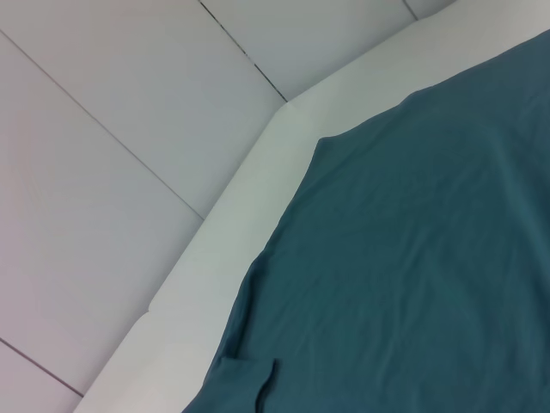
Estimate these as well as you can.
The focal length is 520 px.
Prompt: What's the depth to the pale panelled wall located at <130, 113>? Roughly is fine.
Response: That's 40 inches.

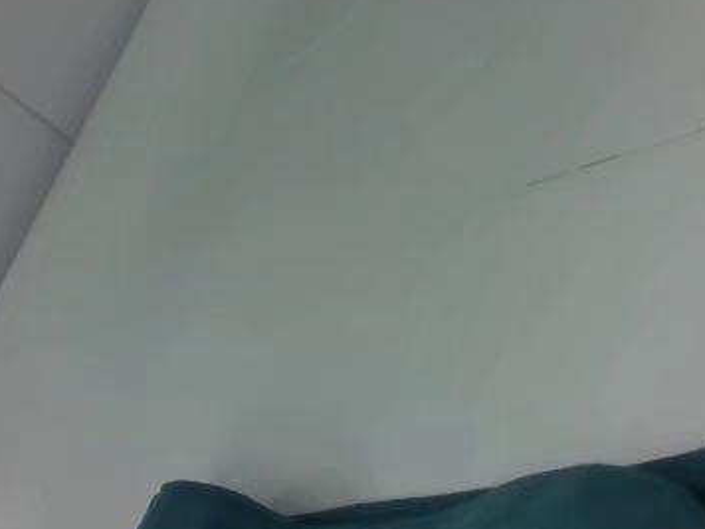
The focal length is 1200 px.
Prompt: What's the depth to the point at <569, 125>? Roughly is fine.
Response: That's 20 inches.

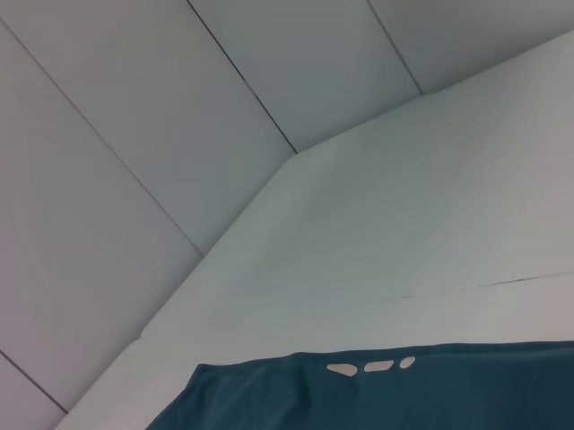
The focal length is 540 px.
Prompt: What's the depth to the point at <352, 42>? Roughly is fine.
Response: That's 43 inches.

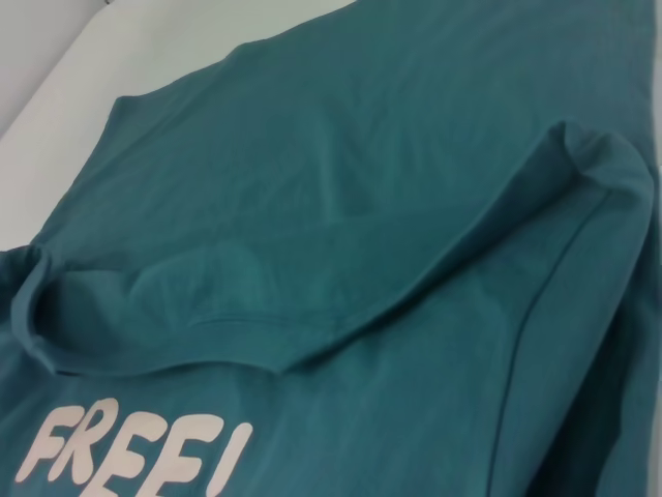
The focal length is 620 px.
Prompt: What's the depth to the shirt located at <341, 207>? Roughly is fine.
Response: That's 15 inches.

